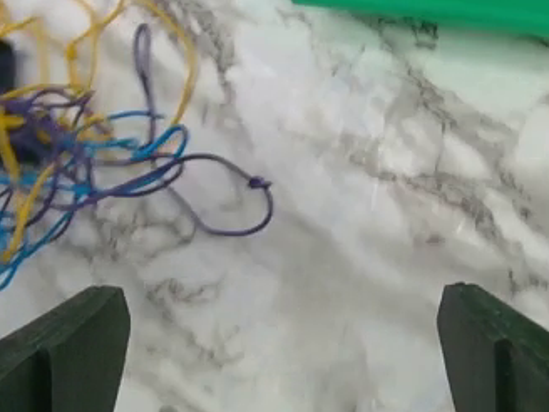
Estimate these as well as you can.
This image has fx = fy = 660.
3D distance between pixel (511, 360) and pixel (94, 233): 23.9 centimeters
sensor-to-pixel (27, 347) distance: 10.5 centimeters
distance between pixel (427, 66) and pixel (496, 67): 2.7 centimeters
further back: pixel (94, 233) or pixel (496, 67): pixel (94, 233)
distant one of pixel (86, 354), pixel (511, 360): pixel (86, 354)
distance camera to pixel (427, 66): 26.7 centimeters
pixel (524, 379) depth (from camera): 9.4 centimeters
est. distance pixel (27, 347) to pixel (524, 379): 7.6 centimeters
